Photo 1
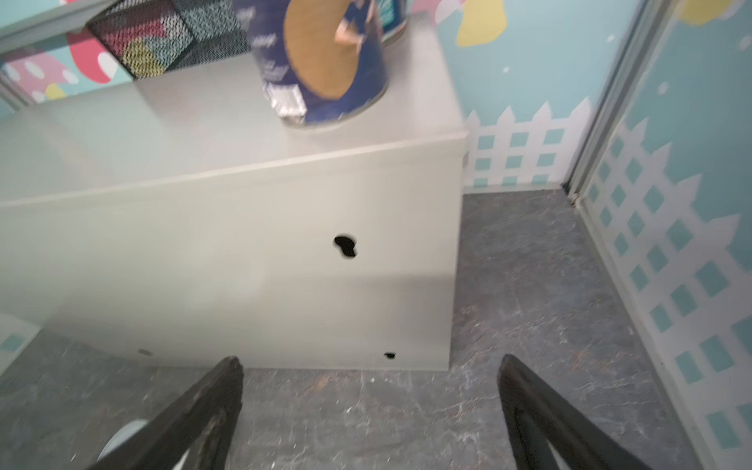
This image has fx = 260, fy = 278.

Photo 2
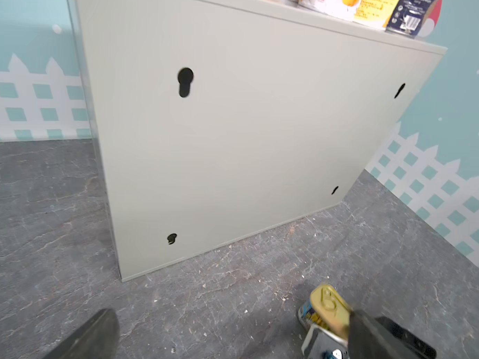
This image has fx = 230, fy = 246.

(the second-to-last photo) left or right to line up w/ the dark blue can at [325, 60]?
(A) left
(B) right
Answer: A
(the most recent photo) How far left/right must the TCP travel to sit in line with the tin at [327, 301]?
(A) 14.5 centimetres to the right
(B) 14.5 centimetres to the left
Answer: A
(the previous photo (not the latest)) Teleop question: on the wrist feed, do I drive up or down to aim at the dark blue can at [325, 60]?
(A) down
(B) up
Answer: B
